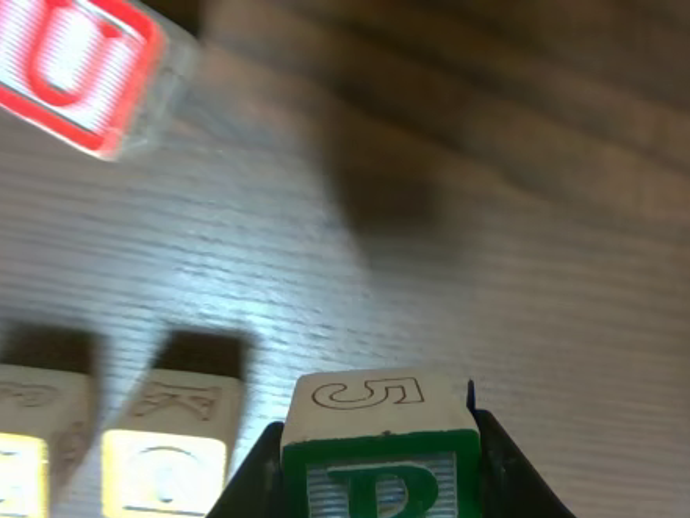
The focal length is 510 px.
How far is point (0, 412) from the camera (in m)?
0.132
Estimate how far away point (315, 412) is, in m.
0.083
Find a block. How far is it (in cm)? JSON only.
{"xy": [380, 437], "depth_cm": 7.4}
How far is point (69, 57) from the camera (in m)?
0.096
